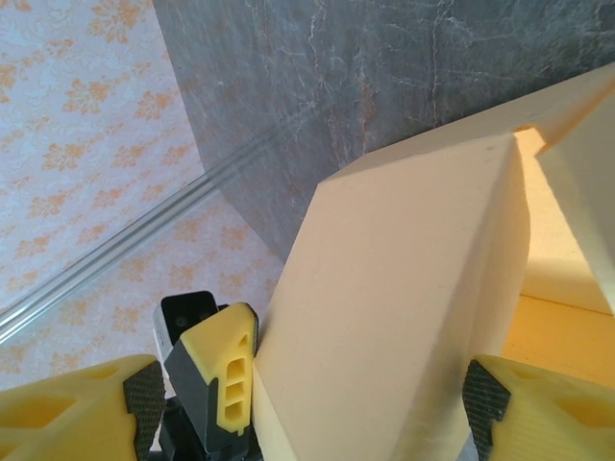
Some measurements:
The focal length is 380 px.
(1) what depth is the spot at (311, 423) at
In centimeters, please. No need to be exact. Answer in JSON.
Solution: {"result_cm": 13}
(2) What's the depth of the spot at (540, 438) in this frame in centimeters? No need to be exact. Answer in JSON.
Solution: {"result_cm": 6}
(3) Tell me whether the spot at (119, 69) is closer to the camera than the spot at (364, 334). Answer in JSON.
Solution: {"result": false}
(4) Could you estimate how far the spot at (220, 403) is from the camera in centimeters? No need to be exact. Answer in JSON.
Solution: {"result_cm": 18}
